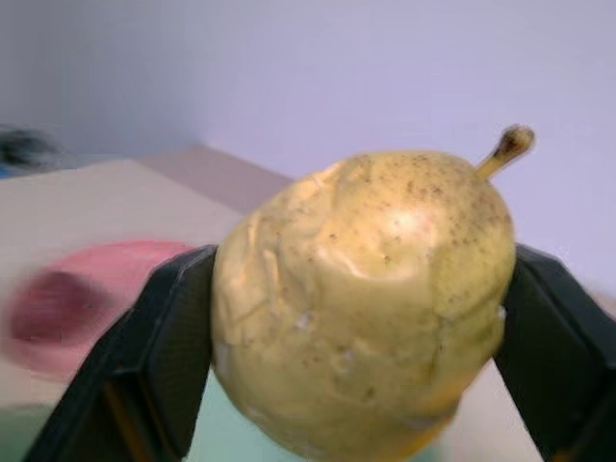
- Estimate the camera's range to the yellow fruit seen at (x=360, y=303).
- 62 millimetres
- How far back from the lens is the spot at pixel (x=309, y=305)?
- 65 millimetres
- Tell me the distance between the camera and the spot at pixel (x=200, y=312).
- 78 millimetres
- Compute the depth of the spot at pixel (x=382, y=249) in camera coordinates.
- 64 millimetres
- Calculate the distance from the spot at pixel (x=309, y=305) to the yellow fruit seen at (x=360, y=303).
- 9 millimetres
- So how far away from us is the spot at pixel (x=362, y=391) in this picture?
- 65 millimetres
